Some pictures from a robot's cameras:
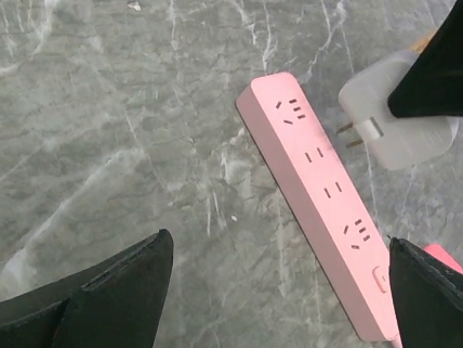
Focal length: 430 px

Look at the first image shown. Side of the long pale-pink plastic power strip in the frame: right.
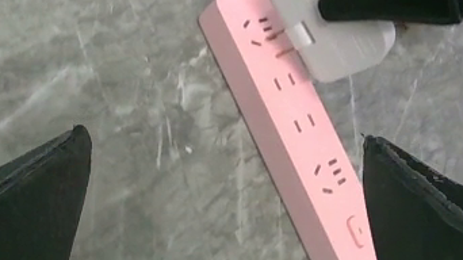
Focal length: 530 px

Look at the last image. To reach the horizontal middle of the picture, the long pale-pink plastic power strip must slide left.
